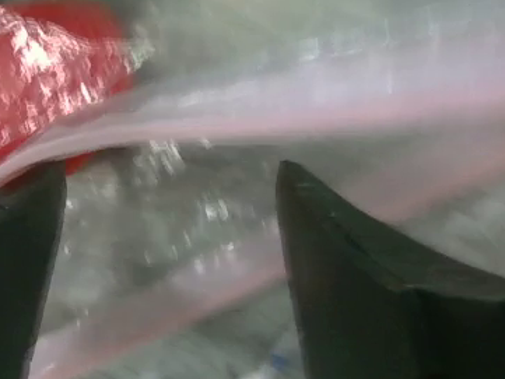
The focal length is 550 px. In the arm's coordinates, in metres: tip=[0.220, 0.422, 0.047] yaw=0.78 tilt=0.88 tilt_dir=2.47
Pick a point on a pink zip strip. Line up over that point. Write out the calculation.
Pink zip strip: at (360, 111)
Spot straight below the gripper: (187, 163)
Offset right in the picture ~ 0.055 m
Offset up in the picture ~ 0.017 m
Picture right, in the arm's axes = (cos(yaw), sin(yaw)) = (cos(0.78), sin(0.78)) = (0.711, 0.703)
Picture up, in the arm's axes = (-sin(yaw), cos(yaw)) = (-0.703, 0.711)
Move = offset right * picture right + offset up * picture up = 0.055 * (0.711, 0.703) + 0.017 * (-0.703, 0.711) = (0.027, 0.051) m
Target = tip + move = (0.220, 0.422) + (0.027, 0.051) = (0.247, 0.473) m
Distance to move = sqrt(0.027**2 + 0.051**2) = 0.058 m
Lined up already (within 0.02 m)? 0.058 >= 0.02, so no
